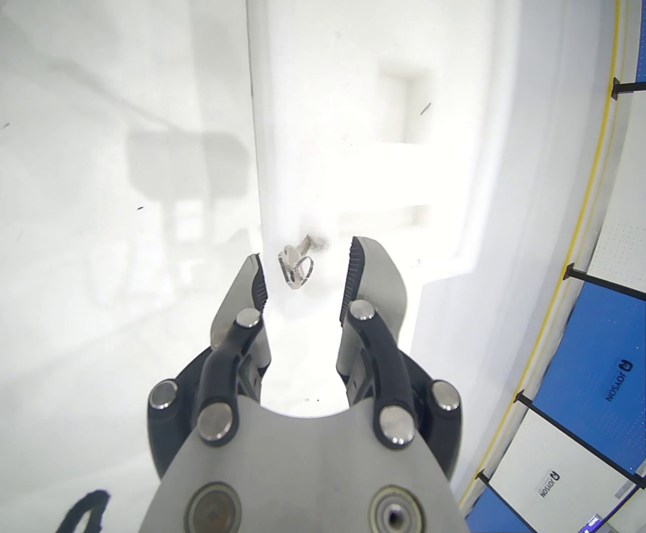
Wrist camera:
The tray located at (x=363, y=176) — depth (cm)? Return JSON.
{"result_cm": 17.3}
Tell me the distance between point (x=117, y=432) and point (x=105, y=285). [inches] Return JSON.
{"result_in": 5.5}
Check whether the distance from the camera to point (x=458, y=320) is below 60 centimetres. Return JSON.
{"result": false}
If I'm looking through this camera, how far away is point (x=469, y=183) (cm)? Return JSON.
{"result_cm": 20.9}
